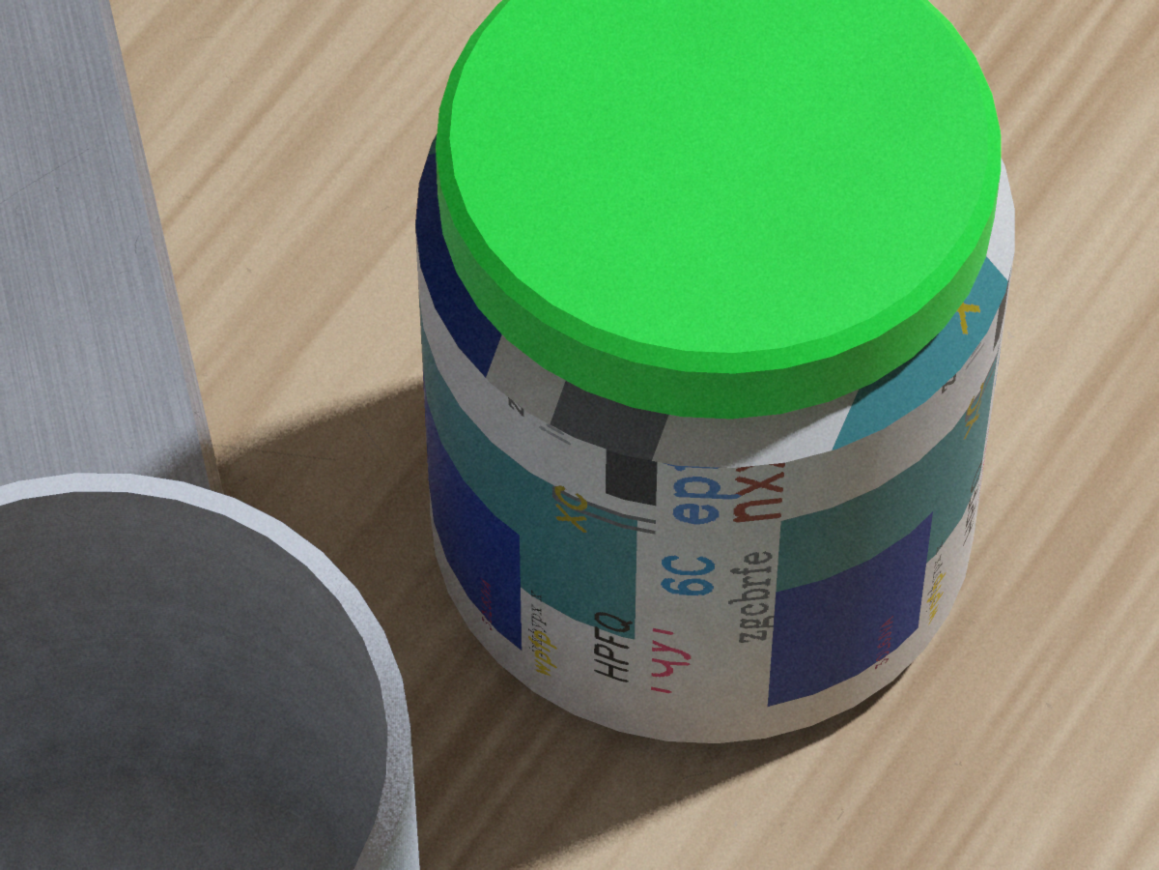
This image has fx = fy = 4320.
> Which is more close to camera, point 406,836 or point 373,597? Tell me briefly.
The closer one is point 406,836.
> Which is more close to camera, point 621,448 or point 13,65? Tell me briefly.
The closer one is point 621,448.
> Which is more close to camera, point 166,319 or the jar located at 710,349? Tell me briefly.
The closer one is the jar located at 710,349.
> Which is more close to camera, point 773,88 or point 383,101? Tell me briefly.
The closer one is point 773,88.
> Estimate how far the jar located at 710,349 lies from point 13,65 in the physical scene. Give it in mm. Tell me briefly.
Estimated: 188 mm.
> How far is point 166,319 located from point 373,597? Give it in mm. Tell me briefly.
It comes to 58 mm.
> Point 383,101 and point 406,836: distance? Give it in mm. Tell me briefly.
Roughly 195 mm in a straight line.
